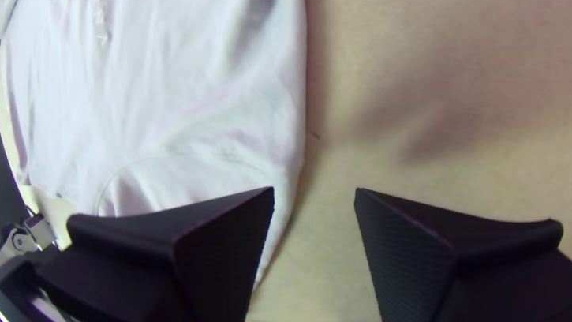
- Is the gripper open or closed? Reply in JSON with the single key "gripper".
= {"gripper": "open"}
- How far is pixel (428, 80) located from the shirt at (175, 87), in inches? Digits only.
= 5.1
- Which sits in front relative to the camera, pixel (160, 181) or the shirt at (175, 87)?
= shirt at (175, 87)
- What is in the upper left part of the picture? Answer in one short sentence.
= It is a piece of white cloth.
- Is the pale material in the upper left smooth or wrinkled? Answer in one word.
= Wrinkled
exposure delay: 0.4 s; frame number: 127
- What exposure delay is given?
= 0.4 s
